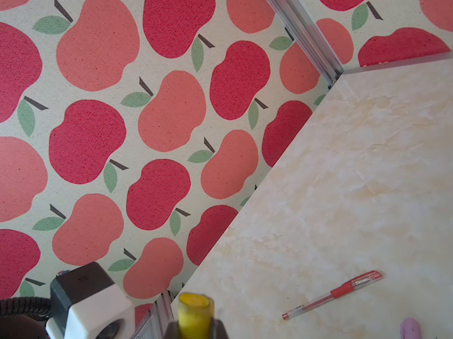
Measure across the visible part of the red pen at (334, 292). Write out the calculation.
True size ≈ 14.9 cm
Edges: (282, 316), (379, 273)
Size in the image = √((379 - 282)² + (316 - 273)²) = 106 px
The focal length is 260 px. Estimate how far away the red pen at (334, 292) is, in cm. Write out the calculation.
Distance from the camera = focal length × true size / size in the image = 260 × 14.9 / 106 = 36.5 cm
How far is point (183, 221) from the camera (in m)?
0.70
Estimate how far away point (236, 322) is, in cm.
48.1
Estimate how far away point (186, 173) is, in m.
0.67
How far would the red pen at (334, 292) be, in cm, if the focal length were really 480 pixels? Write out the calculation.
Distance from the camera = focal length × true size / size in the image = 480 × 14.9 / 106 = 67.5 cm
